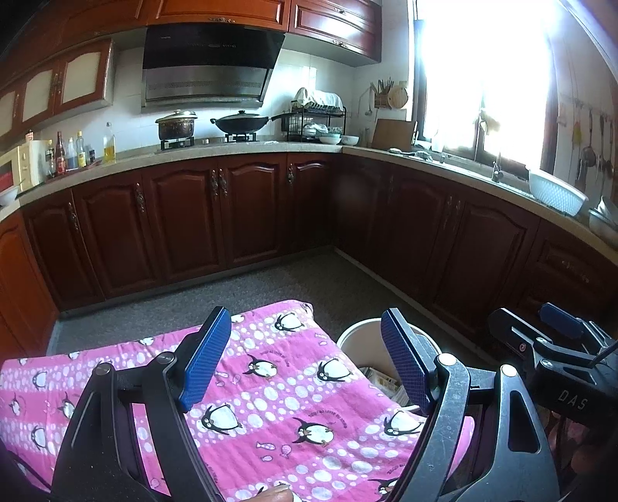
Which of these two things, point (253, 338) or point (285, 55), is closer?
point (253, 338)

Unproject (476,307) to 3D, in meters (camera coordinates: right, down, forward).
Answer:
(0.803, 0.259, 0.894)

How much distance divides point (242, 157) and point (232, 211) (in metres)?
0.295

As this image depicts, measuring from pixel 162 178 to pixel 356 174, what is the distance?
1100 millimetres

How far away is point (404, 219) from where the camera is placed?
1.184 metres

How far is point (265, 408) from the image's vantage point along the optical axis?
0.286 m

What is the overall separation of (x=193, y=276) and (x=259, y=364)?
3.578 ft

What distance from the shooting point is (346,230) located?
161.4cm

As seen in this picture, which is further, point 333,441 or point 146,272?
point 146,272

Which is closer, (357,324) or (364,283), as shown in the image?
(357,324)

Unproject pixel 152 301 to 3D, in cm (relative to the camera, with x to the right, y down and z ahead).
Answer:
(-89.6, 28.2, 116.1)

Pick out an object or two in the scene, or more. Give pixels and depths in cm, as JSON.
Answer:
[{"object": "pink penguin cloth", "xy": [270, 390], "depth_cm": 31.5}]

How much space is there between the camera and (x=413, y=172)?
1059 mm

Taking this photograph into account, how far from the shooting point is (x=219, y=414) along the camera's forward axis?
0.874 ft

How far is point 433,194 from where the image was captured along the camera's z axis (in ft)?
3.264

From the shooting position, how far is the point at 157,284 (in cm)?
115.9

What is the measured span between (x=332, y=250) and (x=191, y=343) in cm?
172.2

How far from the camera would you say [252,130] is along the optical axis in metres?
1.303
